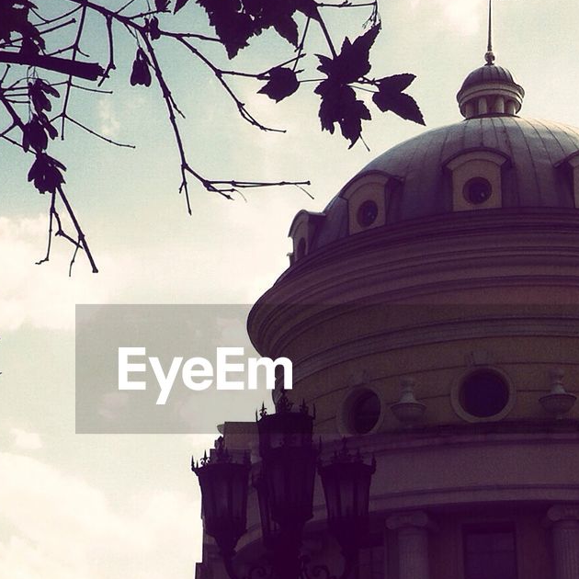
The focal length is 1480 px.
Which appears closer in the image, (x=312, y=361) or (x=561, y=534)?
(x=561, y=534)

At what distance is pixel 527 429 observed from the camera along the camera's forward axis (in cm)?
2873

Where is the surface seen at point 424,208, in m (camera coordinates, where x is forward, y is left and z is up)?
(34.02, -3.08, 1.85)

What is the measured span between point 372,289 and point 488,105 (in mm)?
10872

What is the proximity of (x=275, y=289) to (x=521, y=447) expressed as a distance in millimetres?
8313

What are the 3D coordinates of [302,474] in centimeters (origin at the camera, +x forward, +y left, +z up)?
(1116, -10, -140)

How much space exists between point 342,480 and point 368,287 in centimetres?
2078

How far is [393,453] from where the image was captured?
2912cm

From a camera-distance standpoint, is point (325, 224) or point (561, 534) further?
point (325, 224)

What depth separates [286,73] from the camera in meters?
5.79

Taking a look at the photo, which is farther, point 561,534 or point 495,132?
point 495,132

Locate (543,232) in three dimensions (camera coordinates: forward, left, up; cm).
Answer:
(3144, -536, 120)

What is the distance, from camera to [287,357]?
115 feet

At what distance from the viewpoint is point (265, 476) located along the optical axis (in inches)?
444

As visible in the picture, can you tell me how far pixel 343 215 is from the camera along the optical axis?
3578 centimetres

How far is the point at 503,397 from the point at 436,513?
10.6ft

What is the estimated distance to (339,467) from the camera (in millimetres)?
12001

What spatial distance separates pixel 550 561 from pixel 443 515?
2.26 m

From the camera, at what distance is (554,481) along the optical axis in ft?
93.2

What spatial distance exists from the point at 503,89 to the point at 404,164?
7.07 metres

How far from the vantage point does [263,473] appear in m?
11.2
